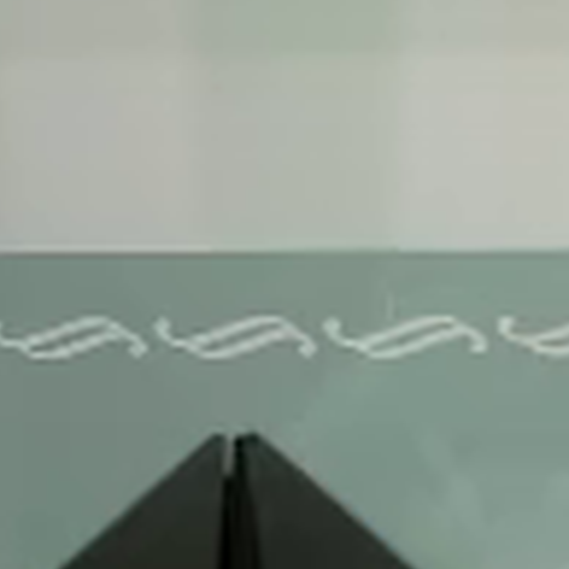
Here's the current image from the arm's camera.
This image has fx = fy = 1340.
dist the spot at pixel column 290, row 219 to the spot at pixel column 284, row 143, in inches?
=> 0.6 in.
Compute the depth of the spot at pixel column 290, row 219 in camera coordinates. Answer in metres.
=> 0.277 m.
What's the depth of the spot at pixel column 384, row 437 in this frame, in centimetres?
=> 29.7 cm.
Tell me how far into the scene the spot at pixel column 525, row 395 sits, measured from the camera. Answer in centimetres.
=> 29.4 cm.
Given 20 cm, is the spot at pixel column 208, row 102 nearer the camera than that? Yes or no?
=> No.
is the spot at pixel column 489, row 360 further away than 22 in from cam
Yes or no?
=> No.
